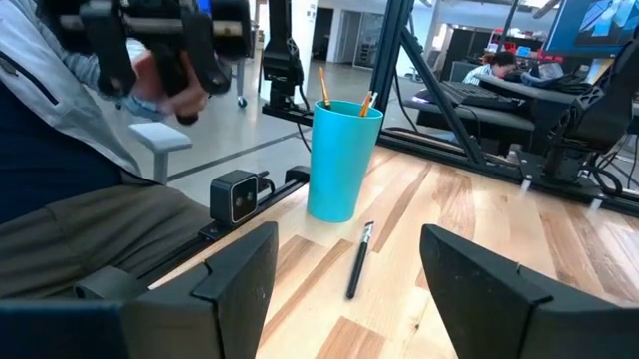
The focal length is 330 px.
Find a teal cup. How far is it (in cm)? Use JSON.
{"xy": [344, 131], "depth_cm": 33.2}
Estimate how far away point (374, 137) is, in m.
0.351
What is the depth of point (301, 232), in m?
0.355
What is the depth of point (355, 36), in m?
5.795
